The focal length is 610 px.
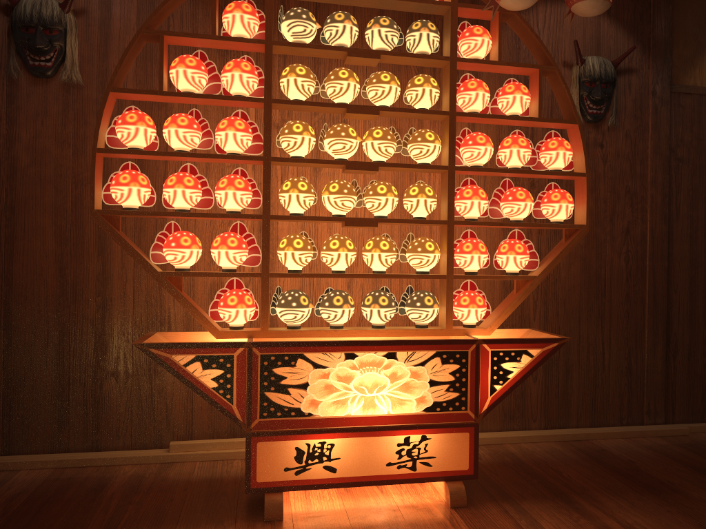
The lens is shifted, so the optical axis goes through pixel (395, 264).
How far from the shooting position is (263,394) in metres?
2.19

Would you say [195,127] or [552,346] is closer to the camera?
[195,127]

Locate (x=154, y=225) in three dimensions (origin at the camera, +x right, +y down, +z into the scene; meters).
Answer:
(-1.11, -0.18, 2.81)

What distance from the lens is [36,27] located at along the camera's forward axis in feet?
8.67

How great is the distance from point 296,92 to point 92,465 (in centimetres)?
183

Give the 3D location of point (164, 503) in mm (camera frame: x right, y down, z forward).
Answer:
(-862, 891, 2272)

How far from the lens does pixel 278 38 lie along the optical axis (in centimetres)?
292

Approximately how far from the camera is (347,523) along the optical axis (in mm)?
2124

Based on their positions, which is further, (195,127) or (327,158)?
(327,158)

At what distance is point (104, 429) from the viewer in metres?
2.77

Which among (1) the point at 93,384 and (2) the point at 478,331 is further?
(1) the point at 93,384

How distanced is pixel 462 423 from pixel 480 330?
39cm

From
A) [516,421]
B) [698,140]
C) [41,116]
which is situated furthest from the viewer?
[698,140]

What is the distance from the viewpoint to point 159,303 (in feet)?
9.25

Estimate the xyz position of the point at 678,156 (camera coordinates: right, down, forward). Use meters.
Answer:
(1.58, -0.60, 3.40)

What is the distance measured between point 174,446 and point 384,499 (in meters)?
1.04

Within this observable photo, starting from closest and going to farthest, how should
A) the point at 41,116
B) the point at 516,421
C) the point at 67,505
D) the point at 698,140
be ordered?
the point at 67,505, the point at 41,116, the point at 516,421, the point at 698,140

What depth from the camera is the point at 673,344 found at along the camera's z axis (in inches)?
134

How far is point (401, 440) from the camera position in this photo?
230 cm

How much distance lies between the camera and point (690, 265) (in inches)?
135

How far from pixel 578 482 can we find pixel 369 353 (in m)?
1.08

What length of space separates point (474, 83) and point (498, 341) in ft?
3.44

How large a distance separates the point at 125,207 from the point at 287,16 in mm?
945
